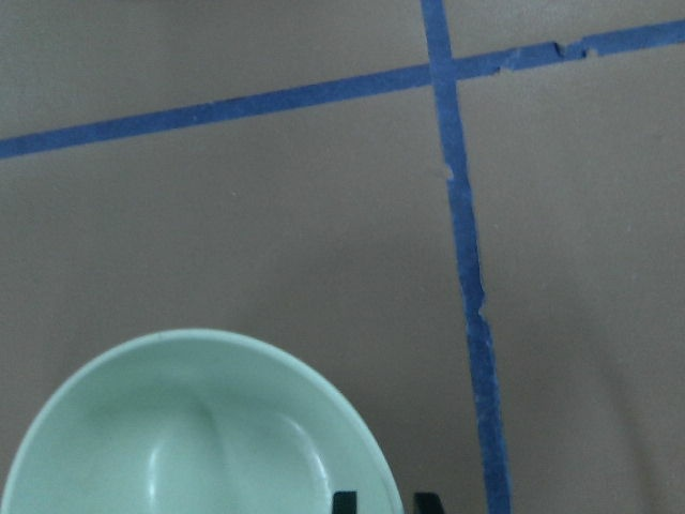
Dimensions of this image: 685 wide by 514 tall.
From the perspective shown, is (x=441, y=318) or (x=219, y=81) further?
(x=219, y=81)

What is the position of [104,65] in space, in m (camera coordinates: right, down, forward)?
(-0.116, -0.092, 0.240)

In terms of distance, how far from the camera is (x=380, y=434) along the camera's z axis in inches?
7.85

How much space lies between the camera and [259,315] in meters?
0.213

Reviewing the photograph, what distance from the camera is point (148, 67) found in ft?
0.775

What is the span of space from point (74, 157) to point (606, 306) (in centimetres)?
24.4

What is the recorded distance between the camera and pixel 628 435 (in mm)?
185

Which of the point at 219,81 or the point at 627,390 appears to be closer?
the point at 627,390

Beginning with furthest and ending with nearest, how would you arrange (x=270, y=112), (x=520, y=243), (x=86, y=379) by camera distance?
(x=270, y=112)
(x=520, y=243)
(x=86, y=379)

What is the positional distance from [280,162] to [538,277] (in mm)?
119

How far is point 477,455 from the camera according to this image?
19.3 centimetres

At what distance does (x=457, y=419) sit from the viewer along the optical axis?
0.641 ft

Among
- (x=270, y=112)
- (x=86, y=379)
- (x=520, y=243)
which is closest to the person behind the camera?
(x=86, y=379)

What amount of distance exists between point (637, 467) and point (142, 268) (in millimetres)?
217

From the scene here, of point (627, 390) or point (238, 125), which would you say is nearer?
point (627, 390)

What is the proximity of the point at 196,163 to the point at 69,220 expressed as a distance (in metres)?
0.068

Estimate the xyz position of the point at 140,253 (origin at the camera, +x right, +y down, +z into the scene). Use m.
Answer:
(-0.092, -0.001, 0.225)

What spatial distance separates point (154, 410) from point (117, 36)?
0.583 feet

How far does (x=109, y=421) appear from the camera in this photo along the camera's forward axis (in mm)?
184

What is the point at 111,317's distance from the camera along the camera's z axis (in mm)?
224

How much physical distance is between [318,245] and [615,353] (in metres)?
0.125

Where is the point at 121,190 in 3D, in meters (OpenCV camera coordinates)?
(-0.104, -0.030, 0.230)

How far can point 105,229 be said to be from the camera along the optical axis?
0.752ft
